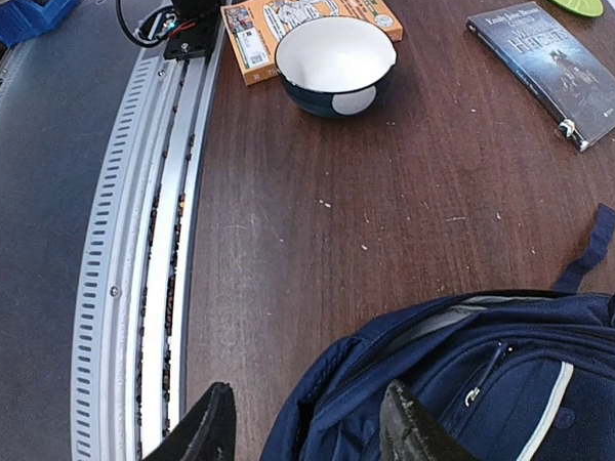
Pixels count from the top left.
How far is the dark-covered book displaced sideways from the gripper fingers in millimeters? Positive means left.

-308

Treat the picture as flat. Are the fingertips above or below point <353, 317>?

below

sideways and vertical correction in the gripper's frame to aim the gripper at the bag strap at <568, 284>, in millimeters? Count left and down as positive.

(-246, 75)

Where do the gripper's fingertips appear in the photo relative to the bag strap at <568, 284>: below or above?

below

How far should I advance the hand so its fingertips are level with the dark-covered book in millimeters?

304

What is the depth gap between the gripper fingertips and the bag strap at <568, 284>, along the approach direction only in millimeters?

143

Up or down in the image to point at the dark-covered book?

up

